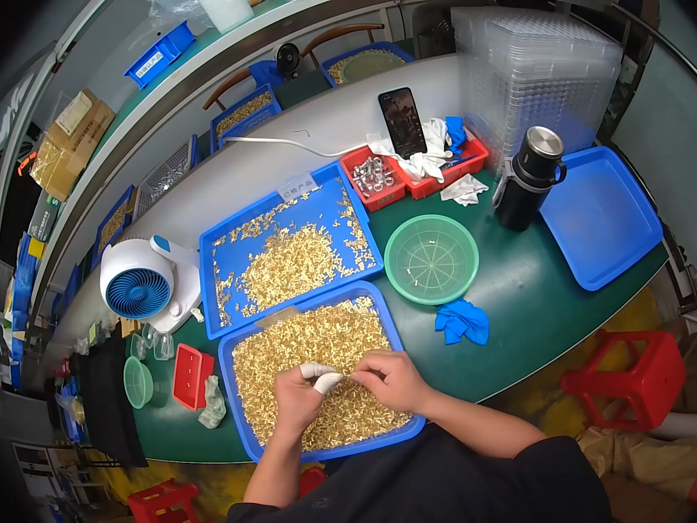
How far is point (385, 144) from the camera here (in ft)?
1.774

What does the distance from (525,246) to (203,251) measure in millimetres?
760

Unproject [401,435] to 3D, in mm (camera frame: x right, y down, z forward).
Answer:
(84, 291, 372)

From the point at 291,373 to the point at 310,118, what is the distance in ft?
1.551

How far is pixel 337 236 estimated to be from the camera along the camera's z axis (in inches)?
22.28

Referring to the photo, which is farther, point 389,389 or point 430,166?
point 430,166

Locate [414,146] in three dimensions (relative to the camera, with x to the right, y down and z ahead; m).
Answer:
(0.136, -0.245, 0.517)

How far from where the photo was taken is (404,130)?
19.59 inches

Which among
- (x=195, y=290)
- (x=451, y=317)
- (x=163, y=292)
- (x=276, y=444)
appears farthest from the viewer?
(x=195, y=290)

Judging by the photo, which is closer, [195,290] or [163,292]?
[163,292]

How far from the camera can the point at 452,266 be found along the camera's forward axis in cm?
47.9

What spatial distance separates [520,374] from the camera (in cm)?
36.7

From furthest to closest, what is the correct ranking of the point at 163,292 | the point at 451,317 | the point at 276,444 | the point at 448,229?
the point at 163,292
the point at 448,229
the point at 451,317
the point at 276,444

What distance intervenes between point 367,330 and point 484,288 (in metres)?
0.233

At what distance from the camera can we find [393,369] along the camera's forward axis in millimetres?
347

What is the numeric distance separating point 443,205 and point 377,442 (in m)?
0.480

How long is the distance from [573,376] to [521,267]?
0.968 meters

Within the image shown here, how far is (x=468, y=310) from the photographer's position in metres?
0.427

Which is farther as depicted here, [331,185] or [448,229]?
[331,185]

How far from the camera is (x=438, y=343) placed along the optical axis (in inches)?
17.52

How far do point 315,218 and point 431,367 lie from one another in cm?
39.6

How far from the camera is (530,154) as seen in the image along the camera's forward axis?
295 millimetres

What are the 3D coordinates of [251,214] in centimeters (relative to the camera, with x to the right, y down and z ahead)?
(-25.1, -12.2, 65.1)
